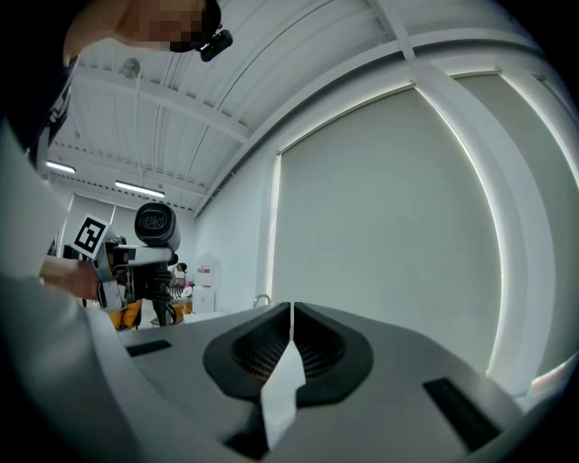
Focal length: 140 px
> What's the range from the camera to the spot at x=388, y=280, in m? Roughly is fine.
0.61 m
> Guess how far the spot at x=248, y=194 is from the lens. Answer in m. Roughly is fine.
1.56 m
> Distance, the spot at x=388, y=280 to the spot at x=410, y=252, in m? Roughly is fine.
0.19 m
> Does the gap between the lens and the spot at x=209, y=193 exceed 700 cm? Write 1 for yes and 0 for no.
0
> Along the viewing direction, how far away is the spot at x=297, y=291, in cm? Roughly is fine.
100 cm
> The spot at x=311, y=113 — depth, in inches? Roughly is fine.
42 in
